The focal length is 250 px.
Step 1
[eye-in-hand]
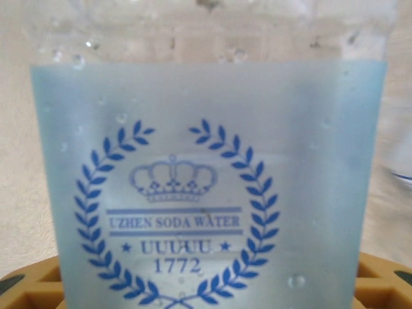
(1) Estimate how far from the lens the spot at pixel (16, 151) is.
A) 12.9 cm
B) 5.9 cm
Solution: A
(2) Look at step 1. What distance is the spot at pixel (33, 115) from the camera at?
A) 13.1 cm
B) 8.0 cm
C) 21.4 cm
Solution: A
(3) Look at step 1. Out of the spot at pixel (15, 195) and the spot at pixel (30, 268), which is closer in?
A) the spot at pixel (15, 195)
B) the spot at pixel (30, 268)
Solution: B
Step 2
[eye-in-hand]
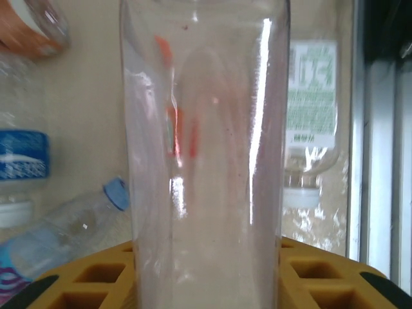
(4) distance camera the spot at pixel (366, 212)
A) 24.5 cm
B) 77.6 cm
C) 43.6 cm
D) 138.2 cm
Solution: A
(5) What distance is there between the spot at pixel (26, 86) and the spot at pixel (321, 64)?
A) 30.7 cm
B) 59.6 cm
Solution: A
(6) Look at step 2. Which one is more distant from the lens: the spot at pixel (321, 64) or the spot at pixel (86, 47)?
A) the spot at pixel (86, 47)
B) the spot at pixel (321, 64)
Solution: A
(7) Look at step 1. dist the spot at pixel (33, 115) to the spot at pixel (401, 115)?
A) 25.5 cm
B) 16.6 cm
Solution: A
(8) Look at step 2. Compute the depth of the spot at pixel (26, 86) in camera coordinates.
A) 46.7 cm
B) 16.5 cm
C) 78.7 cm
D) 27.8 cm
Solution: D
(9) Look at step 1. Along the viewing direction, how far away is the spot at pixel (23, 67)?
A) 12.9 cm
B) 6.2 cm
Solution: A
